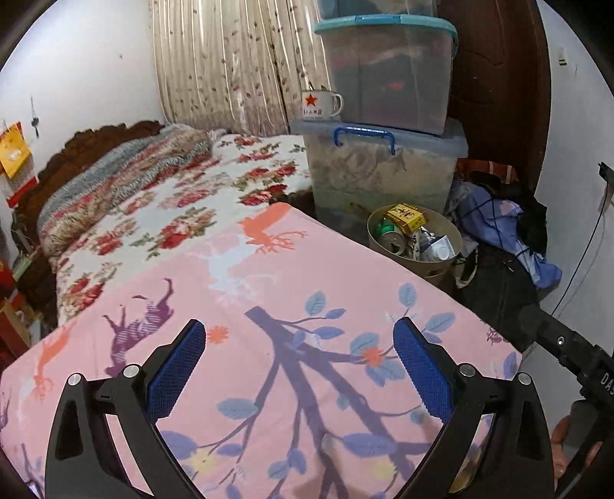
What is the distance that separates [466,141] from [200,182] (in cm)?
108.0

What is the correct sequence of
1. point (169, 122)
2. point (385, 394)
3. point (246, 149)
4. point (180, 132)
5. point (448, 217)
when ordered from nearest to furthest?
point (385, 394) → point (448, 217) → point (246, 149) → point (180, 132) → point (169, 122)

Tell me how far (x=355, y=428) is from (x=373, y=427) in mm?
19

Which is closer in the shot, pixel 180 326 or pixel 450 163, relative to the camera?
pixel 180 326

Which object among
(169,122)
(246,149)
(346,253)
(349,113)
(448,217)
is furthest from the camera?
(169,122)

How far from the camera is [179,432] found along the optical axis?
188mm

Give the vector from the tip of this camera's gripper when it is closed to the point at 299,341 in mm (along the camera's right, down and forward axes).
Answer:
(-2, 70, 153)

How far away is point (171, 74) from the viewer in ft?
4.635

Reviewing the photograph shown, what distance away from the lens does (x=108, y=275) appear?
55.1 cm

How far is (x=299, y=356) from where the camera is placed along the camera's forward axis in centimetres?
26.7

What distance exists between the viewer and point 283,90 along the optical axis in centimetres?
113.9

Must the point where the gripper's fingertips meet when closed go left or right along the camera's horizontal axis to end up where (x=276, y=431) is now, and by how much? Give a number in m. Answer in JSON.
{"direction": "left", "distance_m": 0.025}

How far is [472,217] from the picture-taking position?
638 millimetres

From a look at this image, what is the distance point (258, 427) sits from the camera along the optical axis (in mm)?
200

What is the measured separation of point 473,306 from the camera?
53.9 centimetres

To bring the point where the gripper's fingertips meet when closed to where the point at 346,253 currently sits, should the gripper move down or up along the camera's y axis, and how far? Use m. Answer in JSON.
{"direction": "up", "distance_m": 0.043}

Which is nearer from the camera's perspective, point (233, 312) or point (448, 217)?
point (233, 312)

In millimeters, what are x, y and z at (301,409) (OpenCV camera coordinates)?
(0, 161, 214)

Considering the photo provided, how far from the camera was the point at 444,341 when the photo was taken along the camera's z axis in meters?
0.251

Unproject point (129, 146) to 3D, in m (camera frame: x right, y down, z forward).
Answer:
(-1.492, -0.975, 1.469)

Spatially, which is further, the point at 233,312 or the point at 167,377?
the point at 233,312

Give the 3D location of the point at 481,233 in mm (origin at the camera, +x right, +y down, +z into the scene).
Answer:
(620, -87, 634)

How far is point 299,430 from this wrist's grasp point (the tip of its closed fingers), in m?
0.156

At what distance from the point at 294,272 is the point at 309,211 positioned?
1.529 feet

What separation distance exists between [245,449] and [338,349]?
0.161m

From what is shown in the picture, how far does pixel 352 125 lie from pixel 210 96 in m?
1.507

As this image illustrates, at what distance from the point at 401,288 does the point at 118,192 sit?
4.857 ft
